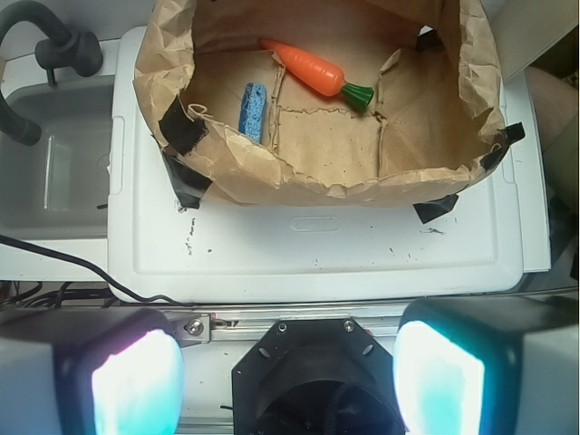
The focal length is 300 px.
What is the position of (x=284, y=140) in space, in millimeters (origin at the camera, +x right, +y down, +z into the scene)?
(9, -83, 306)

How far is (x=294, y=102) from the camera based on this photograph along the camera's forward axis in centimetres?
31.0

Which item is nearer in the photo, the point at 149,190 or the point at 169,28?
the point at 169,28

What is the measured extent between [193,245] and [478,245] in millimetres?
286

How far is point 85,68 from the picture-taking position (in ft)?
1.037

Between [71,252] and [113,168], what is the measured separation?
3.96 inches

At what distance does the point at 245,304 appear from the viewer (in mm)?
292

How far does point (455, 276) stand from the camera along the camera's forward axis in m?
0.286

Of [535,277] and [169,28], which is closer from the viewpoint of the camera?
[169,28]

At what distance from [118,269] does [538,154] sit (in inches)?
18.00

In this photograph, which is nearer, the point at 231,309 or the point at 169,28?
the point at 169,28

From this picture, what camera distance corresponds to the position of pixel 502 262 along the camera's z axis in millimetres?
286

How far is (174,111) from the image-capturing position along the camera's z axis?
183mm

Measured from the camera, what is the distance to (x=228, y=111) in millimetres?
311

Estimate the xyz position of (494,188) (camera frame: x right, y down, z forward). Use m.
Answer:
(0.225, -0.035, 0.294)

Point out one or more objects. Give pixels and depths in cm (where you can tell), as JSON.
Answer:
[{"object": "blue sponge", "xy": [255, 111], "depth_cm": 27.3}, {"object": "black cable", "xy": [85, 264]}, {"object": "carrot", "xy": [313, 72], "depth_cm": 29.2}, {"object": "white lid", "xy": [308, 246], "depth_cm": 29.5}]

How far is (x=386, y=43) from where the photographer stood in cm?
30.5

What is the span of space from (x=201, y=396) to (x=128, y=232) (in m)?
0.178
